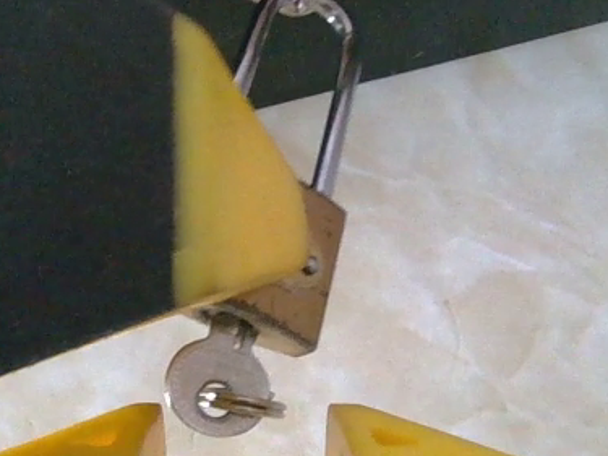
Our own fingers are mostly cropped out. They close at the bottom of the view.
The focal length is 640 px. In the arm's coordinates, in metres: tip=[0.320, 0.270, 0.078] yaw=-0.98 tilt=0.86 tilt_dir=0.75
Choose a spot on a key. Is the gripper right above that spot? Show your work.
Key: pixel (213, 388)
Spot straight below the gripper: (246, 436)
Error right in the picture ≈ -0.004 m
Error up in the picture ≈ 0.006 m
Picture right, in the arm's axes = (cos(yaw), sin(yaw)) = (cos(-0.98), sin(-0.98)) = (0.557, -0.830)
Picture up, in the arm's axes = (-sin(yaw), cos(yaw)) = (0.830, 0.557)
Move = error right × picture right + error up × picture up = -0.004 × (0.557, -0.830) + 0.006 × (0.830, 0.557) = (0.003, 0.007) m
Target = tip + move = (0.320, 0.270) + (0.003, 0.007) = (0.323, 0.277) m
Distance to move = √(0.003² + 0.007²) = 0.008 m
Lined up (within 0.02 m)? 0.008 < 0.02, so yes
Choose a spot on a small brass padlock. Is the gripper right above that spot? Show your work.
Small brass padlock: pixel (310, 270)
Spot straight below the gripper: (246, 436)
Error right in the picture ≈ 0.010 m
Error up in the picture ≈ 0.024 m
Picture right, in the arm's axes = (cos(yaw), sin(yaw)) = (cos(-0.98), sin(-0.98)) = (0.557, -0.830)
Picture up, in the arm's axes = (-sin(yaw), cos(yaw)) = (0.830, 0.557)
Move = error right × picture right + error up × picture up = 0.010 × (0.557, -0.830) + 0.024 × (0.830, 0.557) = (0.025, 0.005) m
Target = tip + move = (0.320, 0.270) + (0.025, 0.005) = (0.345, 0.275) m
Distance to move = √(0.025² + 0.005²) = 0.025 m
Lined up (within 0.02 m)? 0.025 ≥ 0.02, so no
